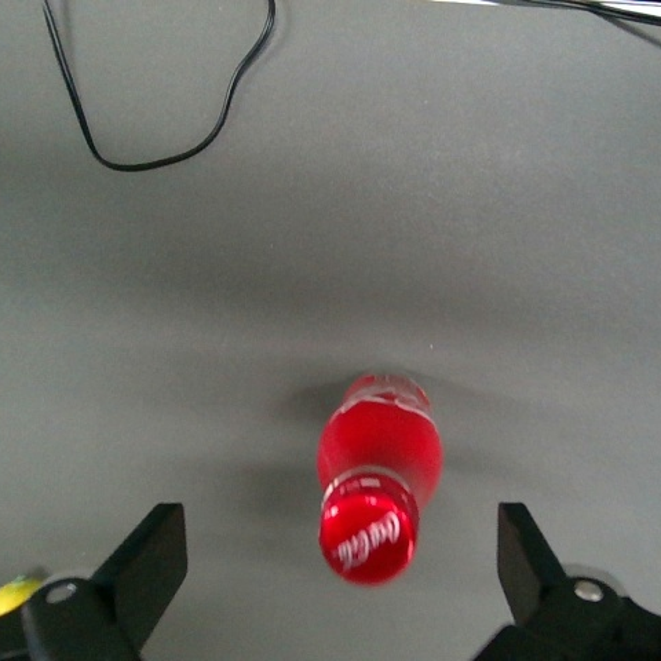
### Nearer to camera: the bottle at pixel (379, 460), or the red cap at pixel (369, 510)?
The red cap.

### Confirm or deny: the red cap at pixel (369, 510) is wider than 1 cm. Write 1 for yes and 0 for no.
1

